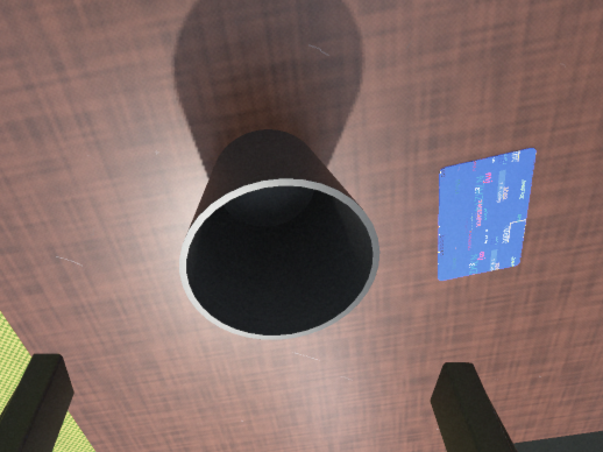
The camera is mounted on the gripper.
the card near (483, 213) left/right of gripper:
right
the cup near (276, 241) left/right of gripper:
right
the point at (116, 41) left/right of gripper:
left
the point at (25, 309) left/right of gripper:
left
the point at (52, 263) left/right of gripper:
left
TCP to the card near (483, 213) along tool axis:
18cm
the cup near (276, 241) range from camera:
29cm
